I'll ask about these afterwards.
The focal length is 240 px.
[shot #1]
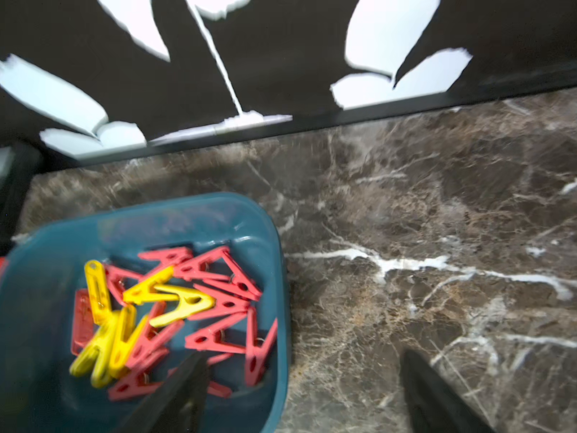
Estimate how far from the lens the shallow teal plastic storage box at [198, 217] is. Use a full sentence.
From the viewpoint of this photo, the shallow teal plastic storage box at [198, 217] is 223 millimetres away.
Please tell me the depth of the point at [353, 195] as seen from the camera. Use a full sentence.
The range from the camera to the point at [353, 195] is 237 millimetres.
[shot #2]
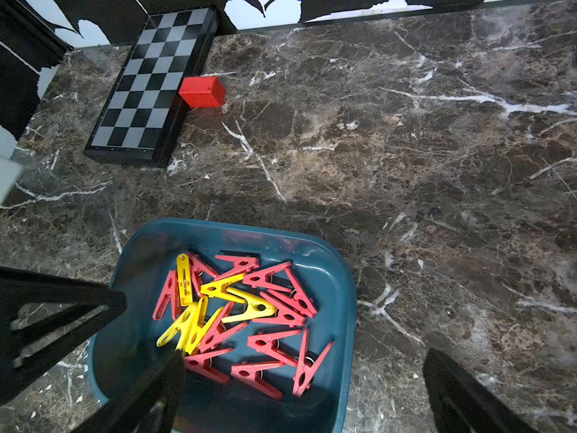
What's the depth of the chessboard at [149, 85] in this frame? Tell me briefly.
The chessboard at [149, 85] is at a depth of 403 millimetres.
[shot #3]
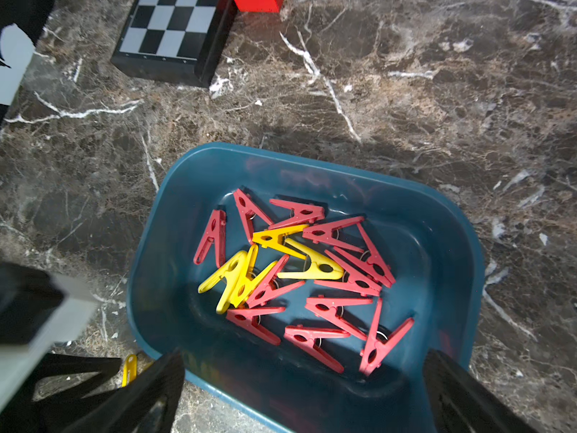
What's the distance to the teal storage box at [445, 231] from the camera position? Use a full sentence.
The depth of the teal storage box at [445, 231] is 165 millimetres.
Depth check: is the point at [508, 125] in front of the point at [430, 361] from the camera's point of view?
No
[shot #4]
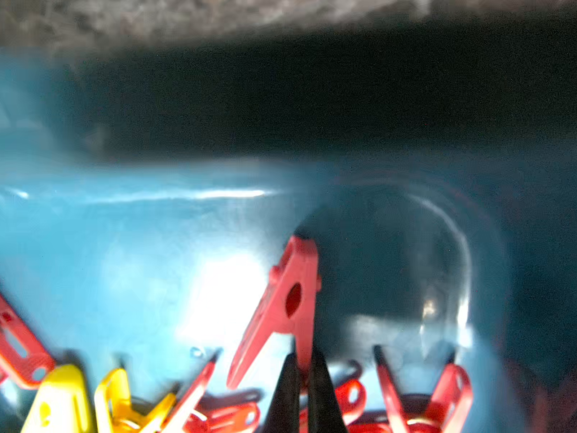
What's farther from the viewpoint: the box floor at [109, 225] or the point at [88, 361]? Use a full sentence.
Of the box floor at [109, 225] and the point at [88, 361], the one farther from the camera is the point at [88, 361].
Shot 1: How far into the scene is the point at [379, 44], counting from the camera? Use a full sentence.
Measured from the camera, the point at [379, 44] is 230 millimetres away.
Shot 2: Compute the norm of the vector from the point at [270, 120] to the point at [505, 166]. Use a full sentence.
The point at [270, 120] and the point at [505, 166] sit about 286 millimetres from each other.
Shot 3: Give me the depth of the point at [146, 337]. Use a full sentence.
The point at [146, 337] has a depth from the camera of 194 millimetres.
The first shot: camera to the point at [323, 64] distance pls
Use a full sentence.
Measured from the camera, the point at [323, 64] is 249 millimetres away.
